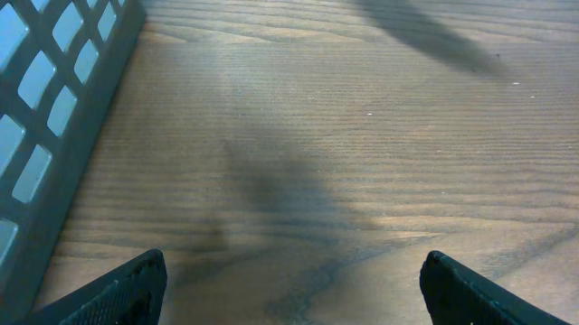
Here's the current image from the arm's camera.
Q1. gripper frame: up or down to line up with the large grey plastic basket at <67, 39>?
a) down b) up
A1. b

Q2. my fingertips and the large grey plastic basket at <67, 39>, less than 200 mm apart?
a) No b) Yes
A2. b

